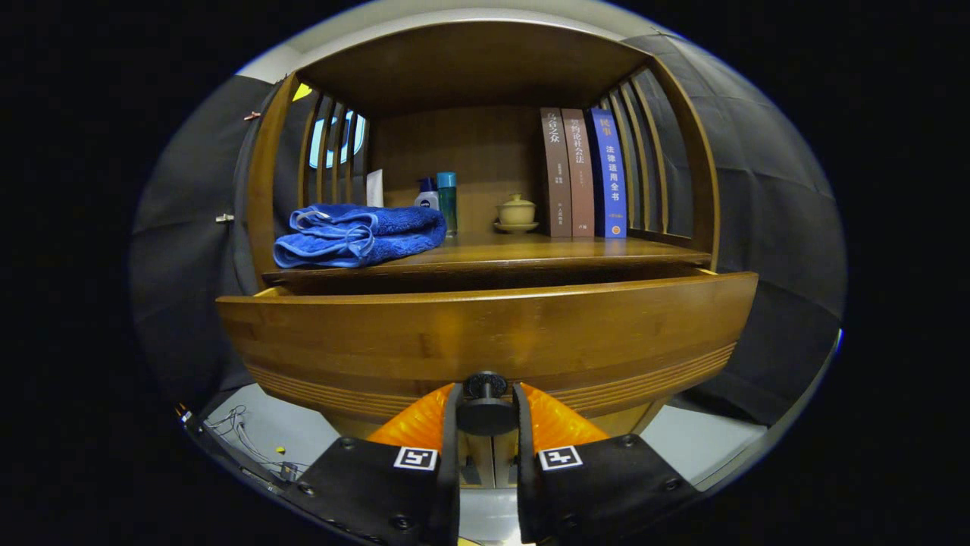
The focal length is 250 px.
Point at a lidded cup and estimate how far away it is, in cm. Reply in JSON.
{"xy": [516, 211], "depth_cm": 42.7}
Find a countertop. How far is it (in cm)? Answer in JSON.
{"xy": [530, 254], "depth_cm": 22.3}
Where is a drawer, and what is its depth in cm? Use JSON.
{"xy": [485, 334], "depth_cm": 13.5}
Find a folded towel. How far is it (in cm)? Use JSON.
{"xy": [356, 235], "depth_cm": 21.7}
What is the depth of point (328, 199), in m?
0.34
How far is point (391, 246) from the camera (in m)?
0.22
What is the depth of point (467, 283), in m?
0.21
